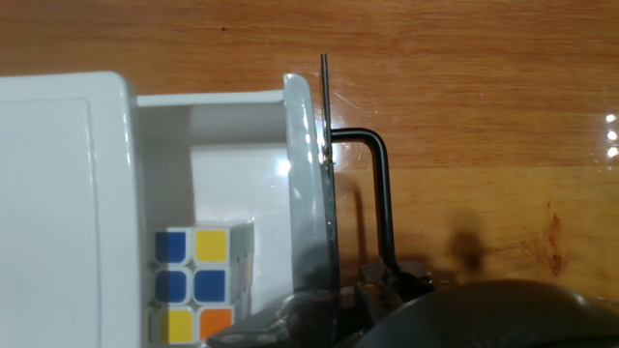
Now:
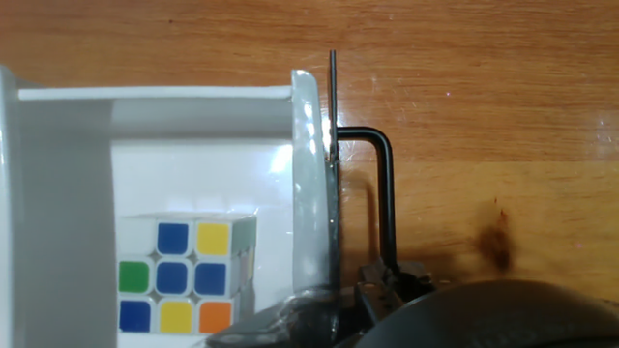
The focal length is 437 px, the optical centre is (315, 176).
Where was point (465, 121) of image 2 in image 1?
[518, 126]
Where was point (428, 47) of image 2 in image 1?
[481, 54]
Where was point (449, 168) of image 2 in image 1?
[503, 173]
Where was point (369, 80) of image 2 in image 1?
[423, 87]
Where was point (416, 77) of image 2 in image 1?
[469, 84]
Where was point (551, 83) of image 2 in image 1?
[600, 89]
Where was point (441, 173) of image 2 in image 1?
[495, 178]
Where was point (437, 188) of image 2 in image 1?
[492, 193]
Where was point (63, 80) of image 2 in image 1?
hidden
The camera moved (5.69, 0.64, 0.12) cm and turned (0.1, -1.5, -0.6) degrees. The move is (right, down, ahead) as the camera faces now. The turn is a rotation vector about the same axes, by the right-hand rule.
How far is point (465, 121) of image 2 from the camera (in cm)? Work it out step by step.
Match in image 1: (518, 126)
Lens distortion: small
With the camera's turn undone = (518, 126) rotated by (-0.1, 1.5, 0.6) degrees = (533, 128)
Disparity in x = 533 − 465 = 68 px
Pixels from centre = 533 − 315 = 218 px
Depth = (focal length × move right − pixels from centre × move ahead) ÷ disparity = (437 × 5.69 − 218 × 0.12) ÷ 68 = (2486.53 − 26.16) ÷ 68 = 2460.37 ÷ 68 = 36.2 cm
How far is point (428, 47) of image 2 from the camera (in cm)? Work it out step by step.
Match in image 1: (481, 54)
Lens distortion: small
With the camera's turn undone = (481, 54) rotated by (-0.1, 1.5, 0.6) degrees = (495, 55)
Disparity in x = 495 − 428 = 67 px
Pixels from centre = 495 − 315 = 180 px
Depth = (focal length × move right − pixels from centre × move ahead) ÷ disparity = (437 × 5.69 − 180 × 0.12) ÷ 67 = (2486.53 − 21.6) ÷ 67 = 2464.93 ÷ 67 = 36.8 cm
